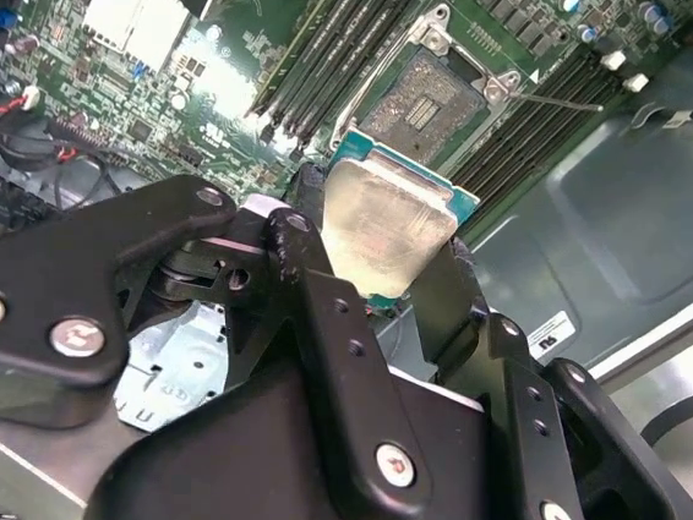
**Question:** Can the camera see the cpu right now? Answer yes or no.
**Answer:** yes

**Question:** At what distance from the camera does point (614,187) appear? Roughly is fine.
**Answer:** approximately 26 cm

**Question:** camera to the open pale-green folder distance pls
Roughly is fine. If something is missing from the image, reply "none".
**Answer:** none

